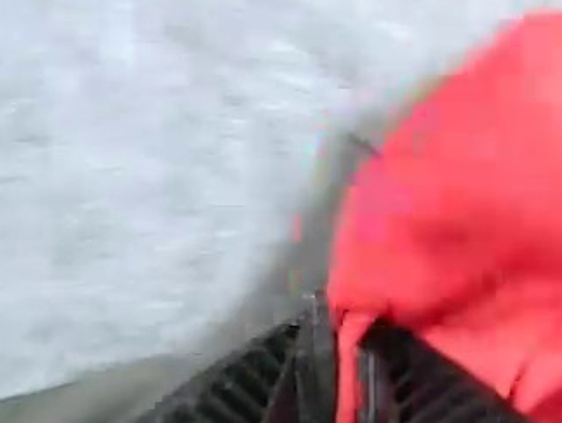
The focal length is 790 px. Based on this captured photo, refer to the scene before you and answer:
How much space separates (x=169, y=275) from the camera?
18.4 centimetres

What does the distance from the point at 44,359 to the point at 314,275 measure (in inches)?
2.40

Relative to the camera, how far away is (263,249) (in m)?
0.185

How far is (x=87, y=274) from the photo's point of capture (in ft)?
0.611

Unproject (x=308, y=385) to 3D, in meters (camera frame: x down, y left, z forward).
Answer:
(0.026, -0.004, 0.122)

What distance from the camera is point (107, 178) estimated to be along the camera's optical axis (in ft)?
0.629

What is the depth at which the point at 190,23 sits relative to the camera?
0.651 ft

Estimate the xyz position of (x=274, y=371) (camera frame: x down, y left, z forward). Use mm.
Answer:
(23, 1, 116)

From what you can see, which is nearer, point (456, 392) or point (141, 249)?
point (456, 392)

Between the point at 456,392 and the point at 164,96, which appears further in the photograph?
the point at 164,96

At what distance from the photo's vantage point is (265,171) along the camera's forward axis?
0.191 m

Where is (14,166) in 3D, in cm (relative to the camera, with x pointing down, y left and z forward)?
(-1.1, 6.1, 19.1)

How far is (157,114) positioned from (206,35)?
0.023 metres

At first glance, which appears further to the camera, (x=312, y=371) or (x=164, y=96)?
(x=164, y=96)

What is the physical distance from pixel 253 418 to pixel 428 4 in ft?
0.433

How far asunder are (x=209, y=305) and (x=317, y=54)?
68 millimetres

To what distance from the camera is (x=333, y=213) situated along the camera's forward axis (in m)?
0.188

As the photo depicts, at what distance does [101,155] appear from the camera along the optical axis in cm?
19.2

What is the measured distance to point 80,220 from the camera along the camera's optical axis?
190 millimetres

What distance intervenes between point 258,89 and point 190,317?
5.8cm
